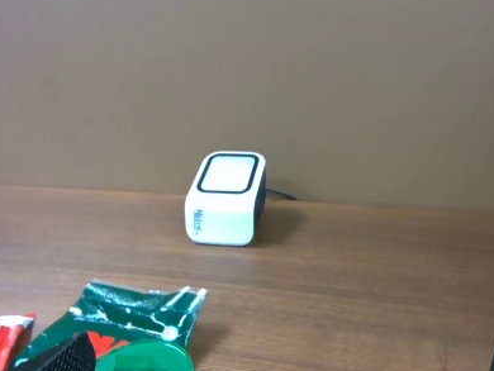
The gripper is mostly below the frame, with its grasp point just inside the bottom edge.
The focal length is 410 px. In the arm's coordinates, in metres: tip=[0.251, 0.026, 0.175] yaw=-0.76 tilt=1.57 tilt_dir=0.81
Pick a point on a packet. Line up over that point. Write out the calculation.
Packet: pixel (123, 315)
Spot straight below the gripper: below the image
Error right in the image ≈ -0.160 m
Error up in the image ≈ 0.229 m
Image right, in the arm's axes = (cos(yaw), sin(yaw)) = (cos(-0.76), sin(-0.76)) = (0.725, -0.689)
Image up, in the arm's axes = (-sin(yaw), cos(yaw)) = (0.689, 0.725)
Move = error right × image right + error up × image up = -0.160 × (0.725, -0.689) + 0.229 × (0.689, 0.725) = (0.042, 0.276) m
Target = tip + move = (0.251, 0.026) + (0.042, 0.276) = (0.293, 0.302) m
Length of the move = √(0.042² + 0.276²) = 0.279 m
Already lined up (within 0.02 m)? 0.279 ≥ 0.02, so no
